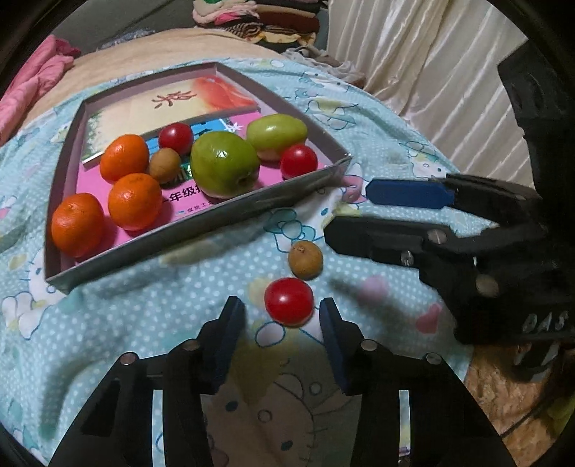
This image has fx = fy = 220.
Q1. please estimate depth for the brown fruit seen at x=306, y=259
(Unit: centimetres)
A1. Somewhere near 14.0 cm.

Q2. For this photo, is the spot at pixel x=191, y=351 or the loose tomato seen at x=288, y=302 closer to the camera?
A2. Closer: the spot at pixel x=191, y=351

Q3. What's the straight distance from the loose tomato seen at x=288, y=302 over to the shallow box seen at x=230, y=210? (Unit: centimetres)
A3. roughly 6.0 cm

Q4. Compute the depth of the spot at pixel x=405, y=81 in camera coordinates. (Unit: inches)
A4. 35.9 in.

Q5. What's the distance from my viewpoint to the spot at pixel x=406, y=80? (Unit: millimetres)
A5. 904 mm.

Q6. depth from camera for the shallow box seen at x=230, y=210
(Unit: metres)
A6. It's 0.120 m away.

